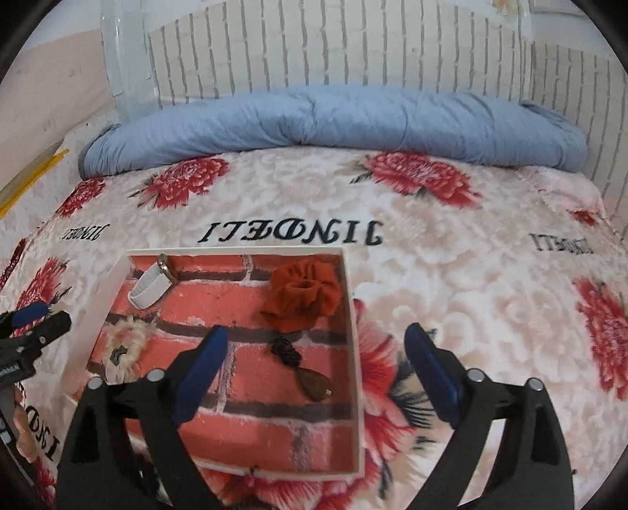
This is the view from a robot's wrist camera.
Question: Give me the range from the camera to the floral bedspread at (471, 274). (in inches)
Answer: 10.7 inches

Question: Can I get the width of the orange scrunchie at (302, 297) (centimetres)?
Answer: 8.1 centimetres

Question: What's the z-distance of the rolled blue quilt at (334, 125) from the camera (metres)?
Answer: 0.550 metres

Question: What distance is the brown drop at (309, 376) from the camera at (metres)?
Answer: 0.200 metres

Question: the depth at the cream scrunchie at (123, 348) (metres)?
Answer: 0.187 metres

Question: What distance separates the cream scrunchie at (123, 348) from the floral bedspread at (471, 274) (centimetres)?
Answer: 43.0 centimetres

